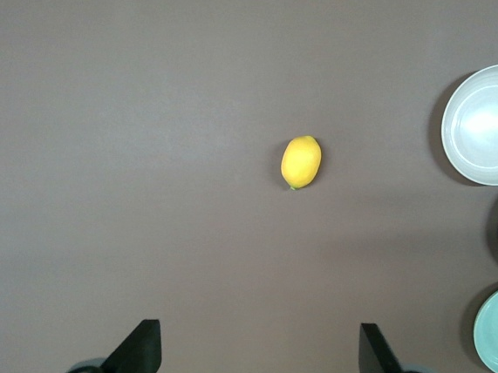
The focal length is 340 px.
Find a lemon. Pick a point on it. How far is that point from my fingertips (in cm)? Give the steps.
Where the fingertips would meet: at (260, 339), depth: about 16.4 cm
Lemon: at (301, 160), depth: about 53.8 cm
Forward = object depth - fingertip depth = 53.8 - 16.4 = 37.4 cm
Right of the fingertips: about 4.1 cm
Down from the fingertips: about -14.4 cm
Distance = sqrt(forward^2 + right^2 + down^2) = sqrt(37.4^2 + 4.1^2 + (-14.4)^2) = 40.3 cm
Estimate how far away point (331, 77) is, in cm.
57.6
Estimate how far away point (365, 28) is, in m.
0.56
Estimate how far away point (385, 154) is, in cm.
59.4
